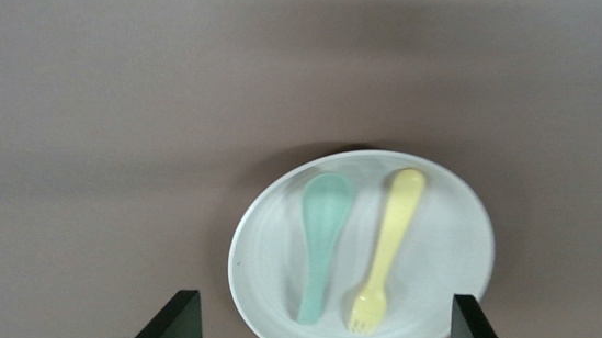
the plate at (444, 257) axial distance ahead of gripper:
0.179 metres.
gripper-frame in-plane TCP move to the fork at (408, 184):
0.050 metres right; 0.029 metres up.
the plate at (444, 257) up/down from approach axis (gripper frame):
0.035 metres down.
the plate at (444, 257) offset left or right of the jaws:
0.084 metres right.
